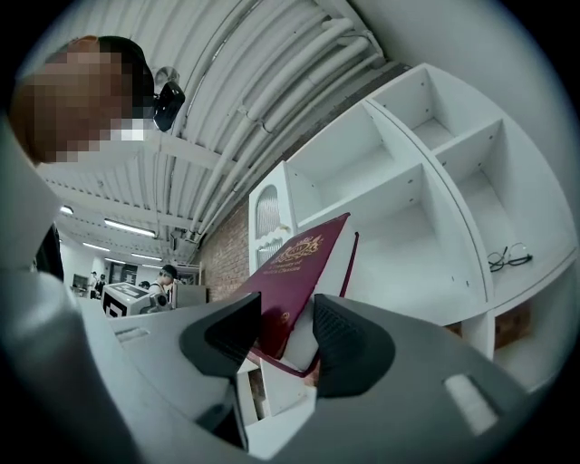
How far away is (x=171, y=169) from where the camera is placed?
4.948 ft

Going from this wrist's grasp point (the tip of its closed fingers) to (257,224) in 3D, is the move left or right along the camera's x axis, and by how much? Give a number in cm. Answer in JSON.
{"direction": "left", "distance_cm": 14.2}

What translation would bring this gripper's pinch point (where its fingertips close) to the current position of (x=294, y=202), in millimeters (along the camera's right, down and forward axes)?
(24, -153, 389)

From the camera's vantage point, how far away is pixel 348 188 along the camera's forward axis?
580mm

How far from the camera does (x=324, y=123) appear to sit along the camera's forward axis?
2.854 feet

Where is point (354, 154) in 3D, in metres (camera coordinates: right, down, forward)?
(0.295, -0.339, 0.537)

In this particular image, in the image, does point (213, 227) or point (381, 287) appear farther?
point (213, 227)

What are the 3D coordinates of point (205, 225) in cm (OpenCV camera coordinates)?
(-149.2, -7.8, 220.8)

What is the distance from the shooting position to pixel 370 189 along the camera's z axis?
295mm

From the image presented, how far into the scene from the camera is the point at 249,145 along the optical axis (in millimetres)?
1061

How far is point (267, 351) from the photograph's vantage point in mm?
78

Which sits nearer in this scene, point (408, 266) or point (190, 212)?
point (408, 266)

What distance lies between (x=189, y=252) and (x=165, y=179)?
9.695 feet

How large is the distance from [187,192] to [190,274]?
2016mm

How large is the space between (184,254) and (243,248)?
12.919 ft

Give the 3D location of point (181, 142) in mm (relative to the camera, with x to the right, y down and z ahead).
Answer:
(-1217, -984, 1153)

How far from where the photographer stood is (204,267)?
266.7 centimetres

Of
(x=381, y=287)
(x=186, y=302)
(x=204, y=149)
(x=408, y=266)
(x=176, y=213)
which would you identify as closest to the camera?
(x=408, y=266)

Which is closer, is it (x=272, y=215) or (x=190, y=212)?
(x=272, y=215)

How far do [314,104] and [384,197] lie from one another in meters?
0.938

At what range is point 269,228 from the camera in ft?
1.821

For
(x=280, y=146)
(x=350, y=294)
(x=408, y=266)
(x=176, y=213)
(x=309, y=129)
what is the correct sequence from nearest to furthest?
(x=408, y=266) → (x=350, y=294) → (x=309, y=129) → (x=280, y=146) → (x=176, y=213)

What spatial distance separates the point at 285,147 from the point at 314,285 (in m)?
1.343

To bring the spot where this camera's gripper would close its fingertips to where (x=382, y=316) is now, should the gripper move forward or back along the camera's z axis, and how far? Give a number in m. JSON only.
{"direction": "back", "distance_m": 0.052}

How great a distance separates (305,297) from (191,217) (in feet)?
11.381

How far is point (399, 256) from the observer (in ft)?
1.291

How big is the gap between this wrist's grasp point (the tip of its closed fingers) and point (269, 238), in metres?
0.423
